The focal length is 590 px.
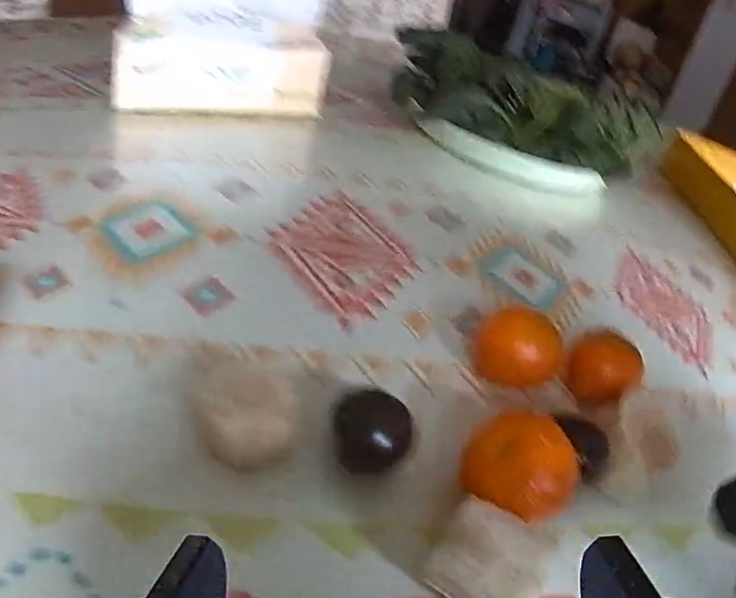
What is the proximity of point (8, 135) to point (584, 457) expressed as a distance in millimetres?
365

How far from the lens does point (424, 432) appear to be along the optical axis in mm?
196

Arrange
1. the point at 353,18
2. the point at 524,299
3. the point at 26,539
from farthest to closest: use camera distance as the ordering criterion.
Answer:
the point at 353,18
the point at 524,299
the point at 26,539

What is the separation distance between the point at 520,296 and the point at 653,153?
37.7 cm

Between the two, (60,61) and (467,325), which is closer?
(467,325)

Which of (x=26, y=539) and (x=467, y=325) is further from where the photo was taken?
(x=467, y=325)

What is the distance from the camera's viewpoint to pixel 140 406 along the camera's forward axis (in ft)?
0.59

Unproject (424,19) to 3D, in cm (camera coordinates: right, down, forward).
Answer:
(8.1, -44.1, 84.0)

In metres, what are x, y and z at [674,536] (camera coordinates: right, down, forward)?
(0.112, 0.084, 0.179)

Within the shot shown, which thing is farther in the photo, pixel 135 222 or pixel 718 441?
pixel 135 222

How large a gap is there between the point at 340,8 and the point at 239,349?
75.1 centimetres

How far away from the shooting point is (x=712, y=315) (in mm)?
311

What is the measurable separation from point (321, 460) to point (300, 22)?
309mm

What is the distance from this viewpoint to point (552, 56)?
138.83 inches

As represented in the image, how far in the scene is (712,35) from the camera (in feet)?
8.04

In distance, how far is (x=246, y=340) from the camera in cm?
21.3

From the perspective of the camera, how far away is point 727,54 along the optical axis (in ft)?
7.64

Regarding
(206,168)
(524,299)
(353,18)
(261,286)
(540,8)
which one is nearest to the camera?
(261,286)

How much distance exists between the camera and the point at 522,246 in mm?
312

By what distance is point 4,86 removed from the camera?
374 millimetres

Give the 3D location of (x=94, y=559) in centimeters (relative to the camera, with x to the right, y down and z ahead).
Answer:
(-7.6, 6.8, 13.6)

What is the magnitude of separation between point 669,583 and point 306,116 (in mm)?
343

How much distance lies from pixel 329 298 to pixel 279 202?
0.08 metres
